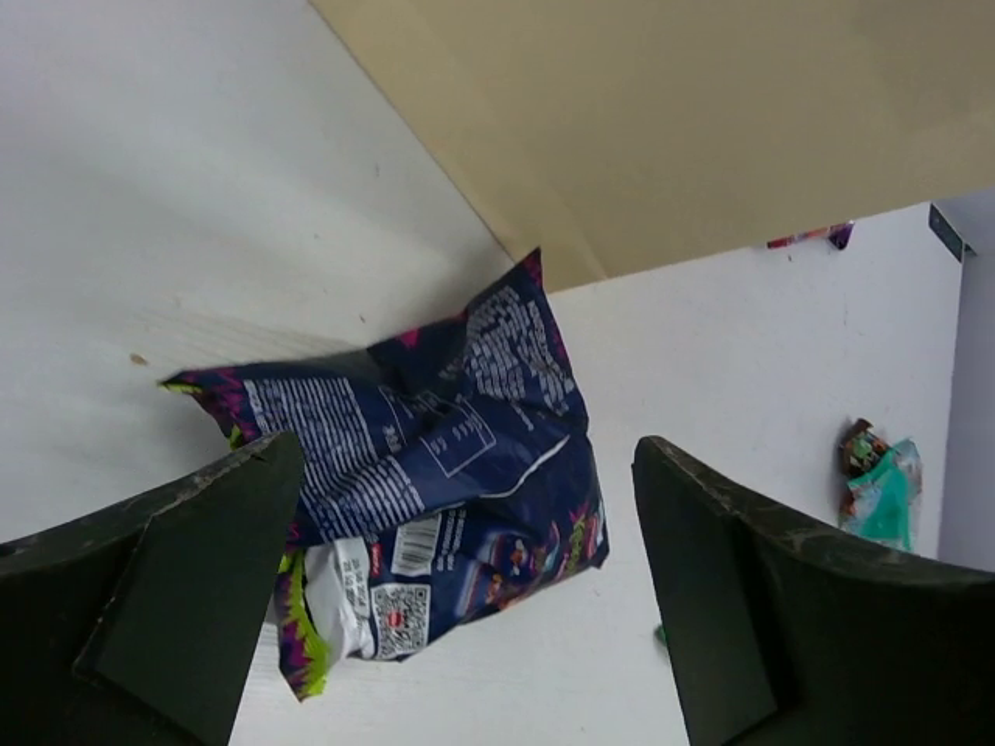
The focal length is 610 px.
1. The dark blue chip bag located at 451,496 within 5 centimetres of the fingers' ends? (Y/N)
N
